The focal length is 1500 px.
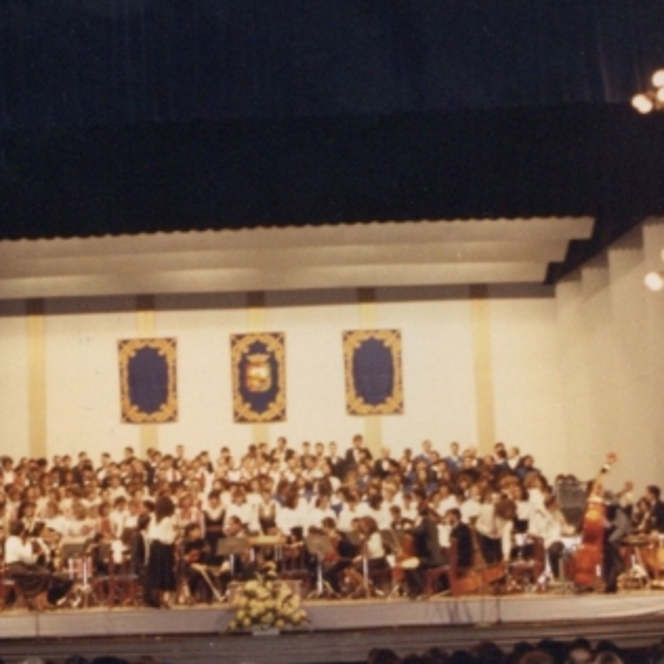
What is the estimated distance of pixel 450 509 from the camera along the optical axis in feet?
49.8

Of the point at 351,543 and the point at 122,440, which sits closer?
the point at 351,543

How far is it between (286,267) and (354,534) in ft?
15.7

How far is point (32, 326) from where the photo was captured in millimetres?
20222

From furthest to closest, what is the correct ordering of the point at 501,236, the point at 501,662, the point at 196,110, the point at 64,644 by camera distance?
the point at 501,236 → the point at 196,110 → the point at 64,644 → the point at 501,662

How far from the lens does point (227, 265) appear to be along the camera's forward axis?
18686mm

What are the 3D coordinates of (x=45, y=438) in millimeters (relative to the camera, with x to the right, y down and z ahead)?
(-3845, 1422, 19883)

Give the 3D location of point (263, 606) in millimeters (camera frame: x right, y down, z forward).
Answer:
(-559, 2249, 12203)

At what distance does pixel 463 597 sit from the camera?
13762 millimetres

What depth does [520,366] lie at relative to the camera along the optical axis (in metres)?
20.3

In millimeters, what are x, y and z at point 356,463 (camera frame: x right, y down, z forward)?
(272, 1487, 16954)

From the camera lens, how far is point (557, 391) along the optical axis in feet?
66.6

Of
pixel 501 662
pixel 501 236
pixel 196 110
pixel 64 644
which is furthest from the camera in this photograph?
pixel 501 236

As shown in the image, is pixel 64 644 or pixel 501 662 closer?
pixel 501 662

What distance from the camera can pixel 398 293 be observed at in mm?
20446

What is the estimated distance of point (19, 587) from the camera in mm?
14047

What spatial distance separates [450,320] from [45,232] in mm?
6235

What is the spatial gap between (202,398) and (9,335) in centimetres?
279

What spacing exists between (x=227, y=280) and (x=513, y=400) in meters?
4.21

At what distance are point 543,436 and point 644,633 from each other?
290 inches

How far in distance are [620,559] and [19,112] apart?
737 cm

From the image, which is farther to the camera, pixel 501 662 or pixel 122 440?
pixel 122 440

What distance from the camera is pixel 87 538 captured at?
1494 cm
